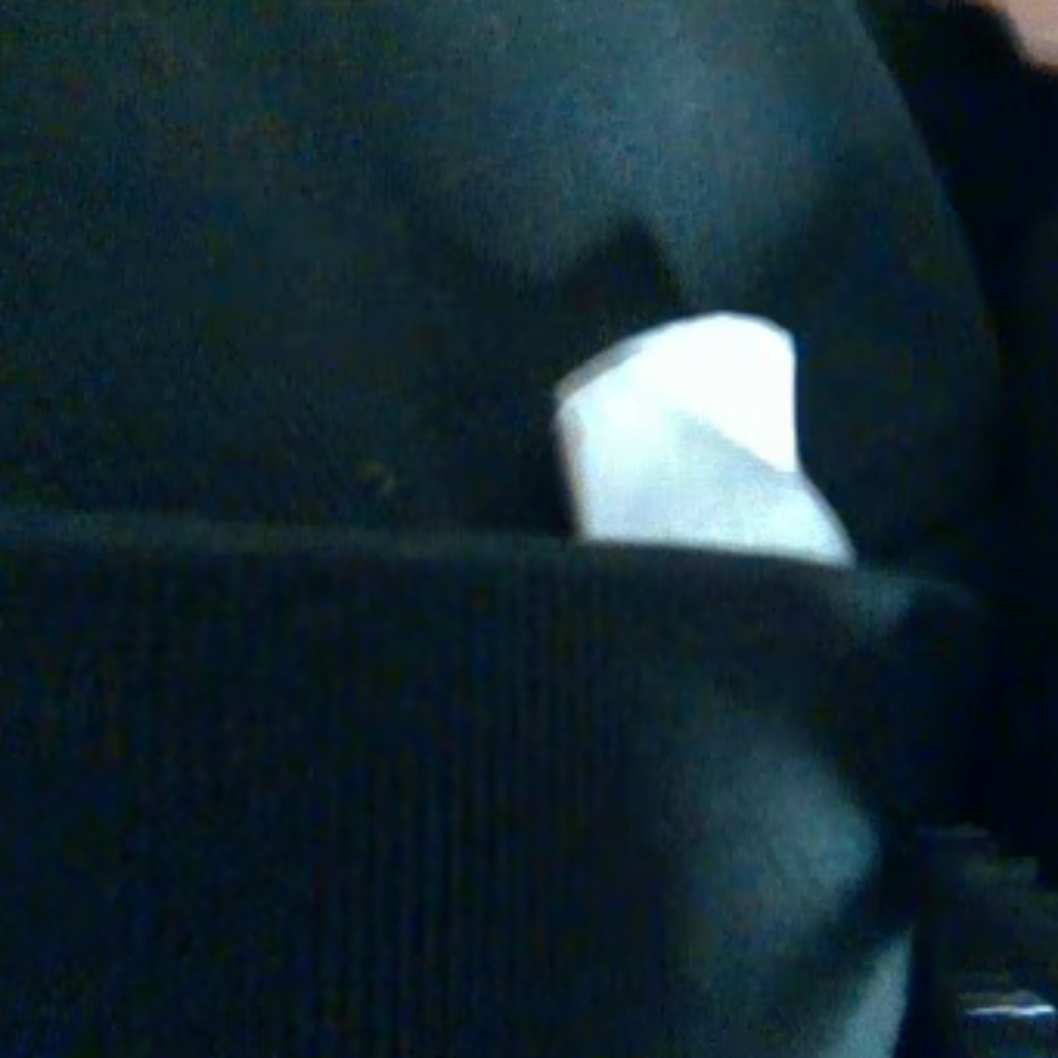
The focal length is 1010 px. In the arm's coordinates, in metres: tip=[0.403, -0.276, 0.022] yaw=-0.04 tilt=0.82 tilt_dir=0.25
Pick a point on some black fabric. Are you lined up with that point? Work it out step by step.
Black fabric: at (32, 789)
Where the gripper would land if lowered straight down: (511, 879)
Error right in the picture ≈ -0.041 m
Error up in the picture ≈ 0.025 m
Picture right, in the arm's axes = (cos(yaw), sin(yaw)) = (cos(-0.04), sin(-0.04)) = (0.999, -0.040)
Picture up, in the arm's axes = (-sin(yaw), cos(yaw)) = (0.040, 0.999)
Move = error right × picture right + error up × picture up = -0.041 × (0.999, -0.040) + 0.025 × (0.040, 0.999) = (-0.040, 0.027) m
Target = tip + move = (0.403, -0.276) + (-0.040, 0.027) = (0.363, -0.249) m
Length of the move = √((-0.040)² + 0.027²) = 0.048 m
Lined up (within 0.02 m)? 0.048 ≥ 0.02, so no
